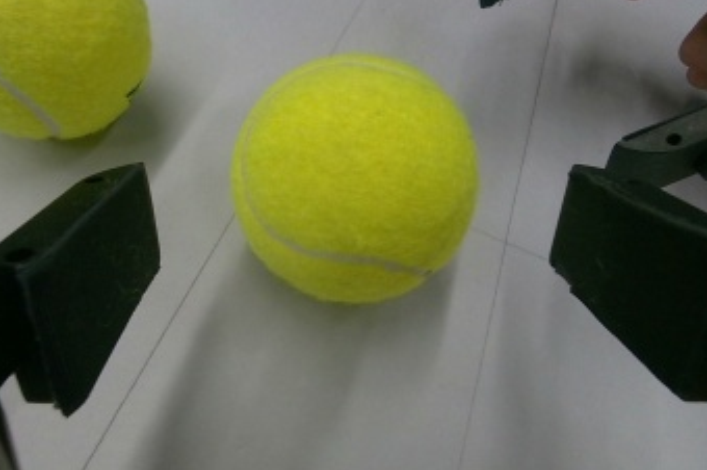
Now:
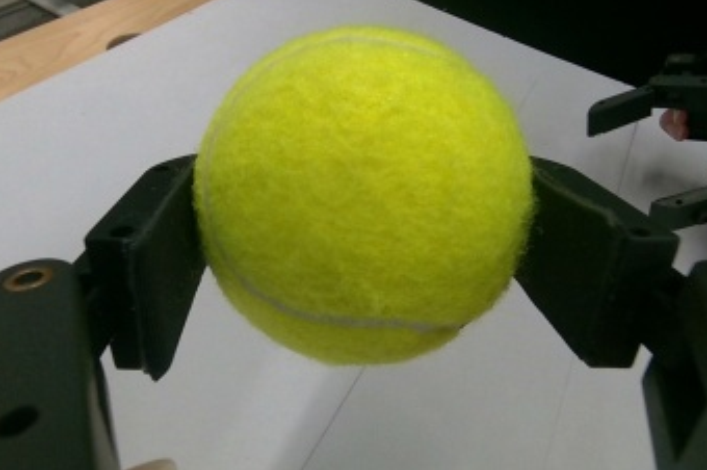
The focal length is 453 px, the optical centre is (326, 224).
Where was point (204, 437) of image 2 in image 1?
out of view
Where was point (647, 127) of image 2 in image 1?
out of view
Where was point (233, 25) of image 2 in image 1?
out of view
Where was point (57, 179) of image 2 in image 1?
out of view
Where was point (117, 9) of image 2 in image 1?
out of view
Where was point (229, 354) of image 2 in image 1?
out of view
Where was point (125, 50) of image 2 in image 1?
out of view
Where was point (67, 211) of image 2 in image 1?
out of view
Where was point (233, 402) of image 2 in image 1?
out of view
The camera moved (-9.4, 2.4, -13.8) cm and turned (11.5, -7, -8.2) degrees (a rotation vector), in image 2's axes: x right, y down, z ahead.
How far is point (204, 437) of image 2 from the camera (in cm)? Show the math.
In image 1: out of view, so can't triangulate
Depth by eye ≈ 19.1 cm
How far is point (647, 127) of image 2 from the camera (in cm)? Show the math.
In image 1: out of view, so can't triangulate
Depth by eye ≈ 39.8 cm
